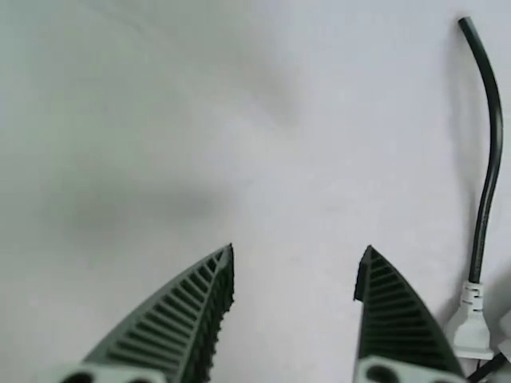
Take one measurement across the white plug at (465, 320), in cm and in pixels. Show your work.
Actual size ≈ 3.1 cm
Edges: (461, 294), (471, 358)
Size in the image = √((471 - 461)² + (358 - 294)²) = 65 px
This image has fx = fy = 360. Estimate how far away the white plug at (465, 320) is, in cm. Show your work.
Distance from the camera = focal length × actual size / size in the image = 360 × 3.1 / 65 = 17.2 cm
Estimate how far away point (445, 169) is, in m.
0.172
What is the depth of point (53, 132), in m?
0.173
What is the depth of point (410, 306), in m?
0.095
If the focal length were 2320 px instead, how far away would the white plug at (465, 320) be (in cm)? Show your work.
Distance from the camera = focal length × actual size / size in the image = 2320 × 3.1 / 65 = 110.6 cm
